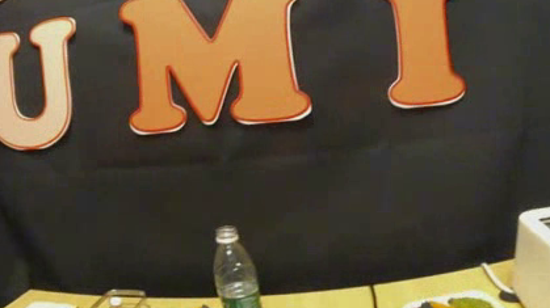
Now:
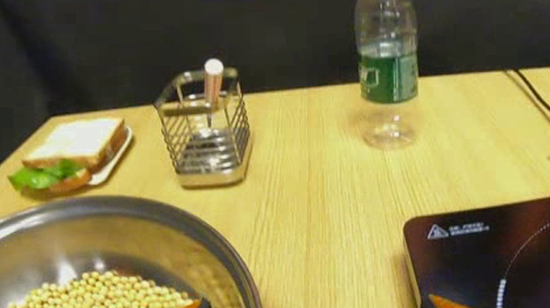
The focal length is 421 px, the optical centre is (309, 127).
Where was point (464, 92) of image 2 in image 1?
[325, 305]
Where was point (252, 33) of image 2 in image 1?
[172, 250]
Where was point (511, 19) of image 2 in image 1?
[380, 237]
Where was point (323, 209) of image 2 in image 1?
out of view
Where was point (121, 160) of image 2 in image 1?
out of view
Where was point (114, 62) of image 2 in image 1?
[77, 257]
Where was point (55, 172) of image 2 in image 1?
out of view
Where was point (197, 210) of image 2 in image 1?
out of view
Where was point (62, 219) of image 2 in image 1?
out of view
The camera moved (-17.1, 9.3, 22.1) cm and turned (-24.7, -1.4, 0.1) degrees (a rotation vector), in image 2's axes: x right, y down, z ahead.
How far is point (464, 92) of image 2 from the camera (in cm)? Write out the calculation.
Same point in image 1: (325, 305)
Lens distortion: too large to triangulate
Depth: about 56.1 cm
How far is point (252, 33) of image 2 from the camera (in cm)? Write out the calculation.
Same point in image 1: (172, 250)
Lens distortion: too large to triangulate
Depth: about 65.1 cm
